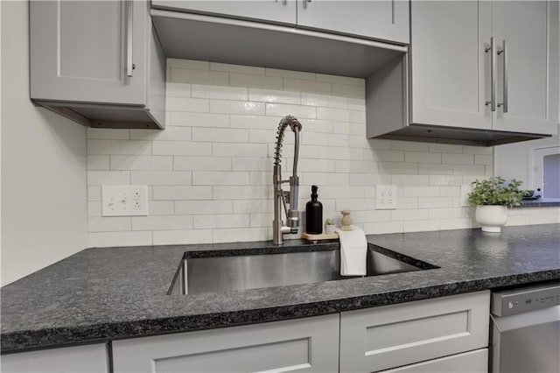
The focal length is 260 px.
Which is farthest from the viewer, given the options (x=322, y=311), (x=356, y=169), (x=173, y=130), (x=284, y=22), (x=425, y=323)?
(x=356, y=169)

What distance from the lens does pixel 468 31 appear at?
1.14 metres

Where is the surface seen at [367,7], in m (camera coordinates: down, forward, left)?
(-0.69, 1.00, -0.34)

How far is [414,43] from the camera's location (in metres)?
1.06

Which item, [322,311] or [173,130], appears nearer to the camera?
[322,311]

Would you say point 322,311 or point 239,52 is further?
point 239,52

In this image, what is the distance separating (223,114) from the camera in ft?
3.79

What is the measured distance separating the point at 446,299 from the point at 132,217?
3.75ft

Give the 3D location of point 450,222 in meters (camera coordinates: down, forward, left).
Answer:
(0.21, 1.50, -0.99)

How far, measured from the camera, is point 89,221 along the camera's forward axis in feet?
3.42

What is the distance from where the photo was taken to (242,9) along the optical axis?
871mm

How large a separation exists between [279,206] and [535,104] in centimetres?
136

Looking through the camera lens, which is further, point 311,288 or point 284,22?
point 284,22

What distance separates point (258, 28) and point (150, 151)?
0.65m

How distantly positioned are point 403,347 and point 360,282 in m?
0.20

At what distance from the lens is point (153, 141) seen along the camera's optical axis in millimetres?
1087

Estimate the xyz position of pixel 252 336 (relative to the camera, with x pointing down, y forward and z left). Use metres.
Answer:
(0.33, 0.56, 0.06)

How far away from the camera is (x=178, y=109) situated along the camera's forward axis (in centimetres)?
111

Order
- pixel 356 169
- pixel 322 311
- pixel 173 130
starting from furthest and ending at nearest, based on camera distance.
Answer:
pixel 356 169
pixel 173 130
pixel 322 311

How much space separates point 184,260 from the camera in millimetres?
993

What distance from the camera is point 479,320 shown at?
734 millimetres

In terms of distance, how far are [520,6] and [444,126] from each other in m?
0.74

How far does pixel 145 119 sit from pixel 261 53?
1.77ft
